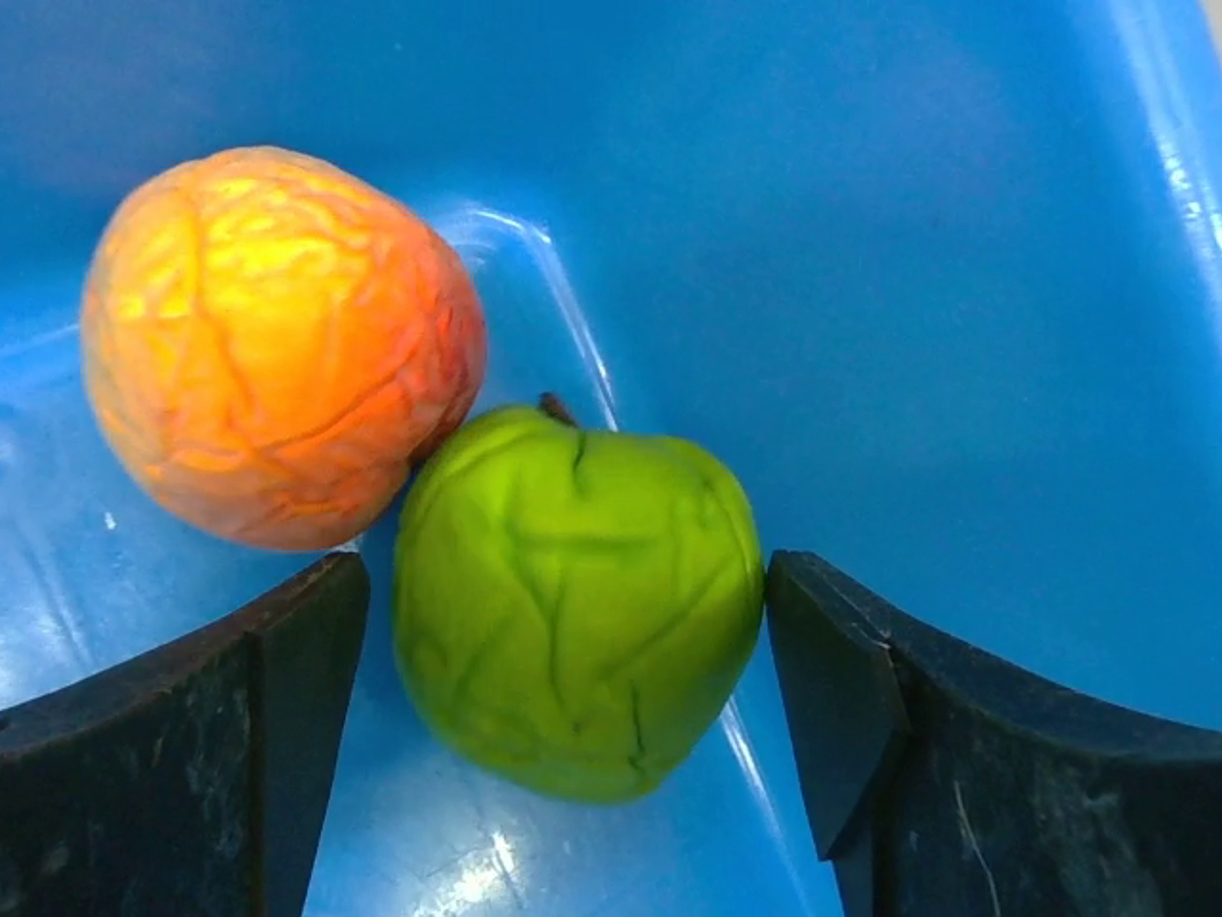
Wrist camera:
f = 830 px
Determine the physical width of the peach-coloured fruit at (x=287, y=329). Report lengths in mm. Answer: About 57mm.
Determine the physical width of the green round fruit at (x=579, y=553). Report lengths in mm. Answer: About 59mm.
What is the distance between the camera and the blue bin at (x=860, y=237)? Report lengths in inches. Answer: About 4.9in.
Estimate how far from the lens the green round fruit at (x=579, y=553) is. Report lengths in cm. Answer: About 12.1cm.
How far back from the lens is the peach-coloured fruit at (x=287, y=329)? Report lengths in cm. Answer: About 11.4cm.
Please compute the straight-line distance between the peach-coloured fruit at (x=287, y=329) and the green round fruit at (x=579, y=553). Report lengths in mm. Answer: About 51mm.
